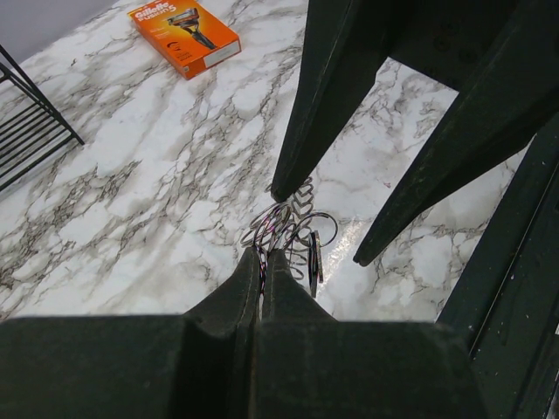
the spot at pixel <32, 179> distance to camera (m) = 0.426
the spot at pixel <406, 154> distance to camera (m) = 0.403
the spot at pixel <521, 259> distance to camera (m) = 0.333
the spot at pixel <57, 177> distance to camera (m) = 0.424
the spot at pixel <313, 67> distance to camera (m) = 0.102
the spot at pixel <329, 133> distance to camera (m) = 0.128
